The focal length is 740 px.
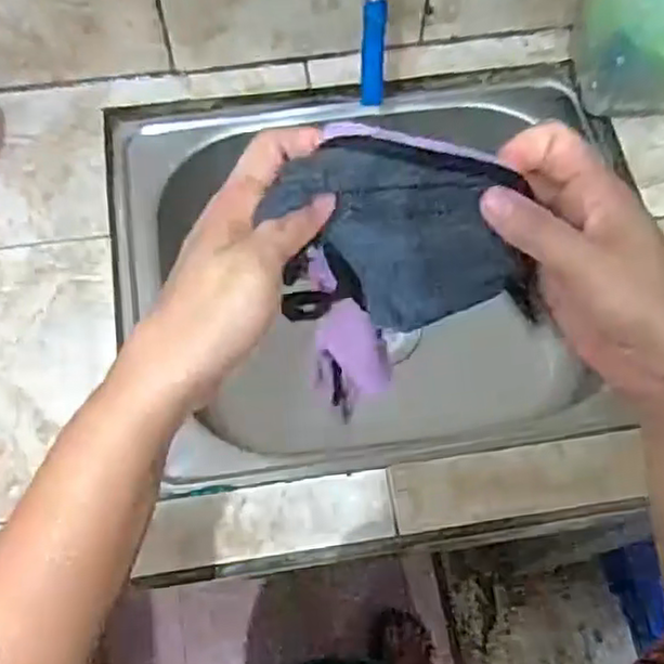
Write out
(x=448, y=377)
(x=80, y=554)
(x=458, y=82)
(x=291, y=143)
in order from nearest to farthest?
(x=80, y=554) < (x=291, y=143) < (x=448, y=377) < (x=458, y=82)

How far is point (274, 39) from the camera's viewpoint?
724 mm

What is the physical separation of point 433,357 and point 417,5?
37.3 cm

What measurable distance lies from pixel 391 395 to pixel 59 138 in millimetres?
414

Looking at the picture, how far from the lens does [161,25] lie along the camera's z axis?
69.9 cm

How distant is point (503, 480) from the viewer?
23.01 inches

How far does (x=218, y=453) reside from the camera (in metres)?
0.626

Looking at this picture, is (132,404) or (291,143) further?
(291,143)

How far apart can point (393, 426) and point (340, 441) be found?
0.046m

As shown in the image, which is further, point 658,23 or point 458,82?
point 458,82

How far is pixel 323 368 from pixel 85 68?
1.346 ft

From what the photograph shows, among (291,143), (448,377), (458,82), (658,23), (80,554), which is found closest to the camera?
(80,554)

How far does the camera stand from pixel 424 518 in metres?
0.581

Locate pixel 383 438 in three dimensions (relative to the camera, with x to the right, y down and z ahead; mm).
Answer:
(41, 85, 589)

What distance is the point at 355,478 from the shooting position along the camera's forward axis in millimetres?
588

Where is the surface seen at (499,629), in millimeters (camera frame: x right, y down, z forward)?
(128, 227, 558)

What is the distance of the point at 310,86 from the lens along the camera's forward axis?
761 mm

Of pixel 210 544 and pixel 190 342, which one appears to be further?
pixel 210 544

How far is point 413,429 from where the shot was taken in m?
0.579

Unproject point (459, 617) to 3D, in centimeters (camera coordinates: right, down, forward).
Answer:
(9.9, 22.2, 56.9)

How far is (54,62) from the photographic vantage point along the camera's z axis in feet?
2.350

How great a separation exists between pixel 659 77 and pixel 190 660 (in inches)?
43.06

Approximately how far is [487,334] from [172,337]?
0.953 feet
